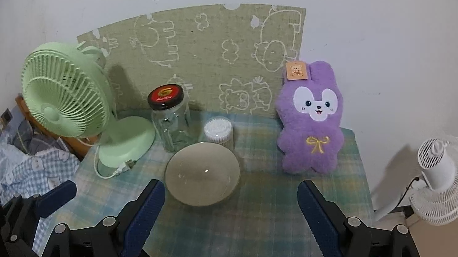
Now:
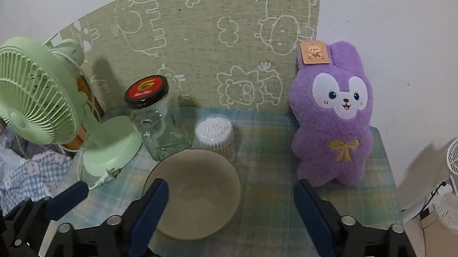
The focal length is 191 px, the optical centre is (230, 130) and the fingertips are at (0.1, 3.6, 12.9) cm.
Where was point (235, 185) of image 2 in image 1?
[235, 170]
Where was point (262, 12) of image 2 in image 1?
[257, 38]
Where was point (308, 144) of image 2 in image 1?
[290, 140]
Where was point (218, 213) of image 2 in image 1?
[222, 189]
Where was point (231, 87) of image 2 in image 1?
[230, 95]
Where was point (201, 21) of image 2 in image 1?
[209, 42]
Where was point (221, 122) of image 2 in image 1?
[224, 122]
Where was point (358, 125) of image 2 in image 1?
[328, 126]
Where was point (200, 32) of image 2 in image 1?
[207, 51]
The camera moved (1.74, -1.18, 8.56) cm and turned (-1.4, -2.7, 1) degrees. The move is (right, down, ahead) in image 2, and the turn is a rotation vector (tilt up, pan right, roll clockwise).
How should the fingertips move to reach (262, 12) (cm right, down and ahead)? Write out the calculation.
In image 1: (257, 38)
Lens distortion: too large to triangulate
Estimated depth ≈ 24.5 cm
Right of the camera ≈ 4.8 cm
Down from the camera ≈ -17.8 cm
Offset = (right, down, depth) - fingertips = (4.8, -17.8, 24.5) - (0.1, 3.6, 12.9) = (4.7, -21.4, 11.6) cm
Between the fingers? no
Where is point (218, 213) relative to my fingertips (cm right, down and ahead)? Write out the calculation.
In image 1: (222, 189)
Lens distortion: too large to triangulate
Estimated depth ≈ 20.5 cm
Right of the camera ≈ -1.4 cm
Down from the camera ≈ 9.6 cm
Offset = (right, down, depth) - fingertips = (-1.4, 9.6, 20.5) - (0.1, 3.6, 12.9) = (-1.5, 6.0, 7.6) cm
Between the fingers? no
